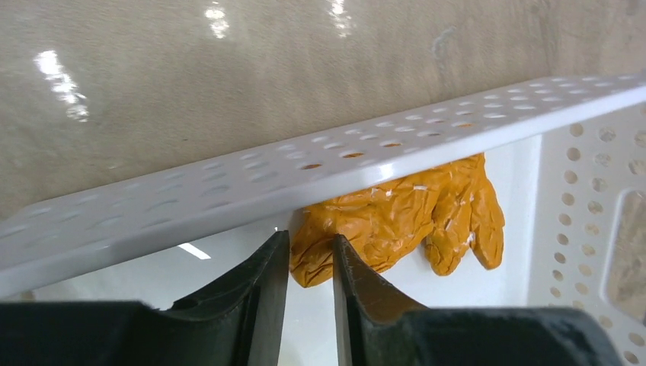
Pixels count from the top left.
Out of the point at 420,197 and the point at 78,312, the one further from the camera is the point at 420,197.
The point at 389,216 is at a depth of 16.3 centimetres.
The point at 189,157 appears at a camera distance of 14.4 centimetres.
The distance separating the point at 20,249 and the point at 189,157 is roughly 7.0 centimetres.
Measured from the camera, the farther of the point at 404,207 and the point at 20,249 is the point at 404,207.
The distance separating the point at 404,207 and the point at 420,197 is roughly 1.0 centimetres.
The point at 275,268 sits 10.6 centimetres from the camera.
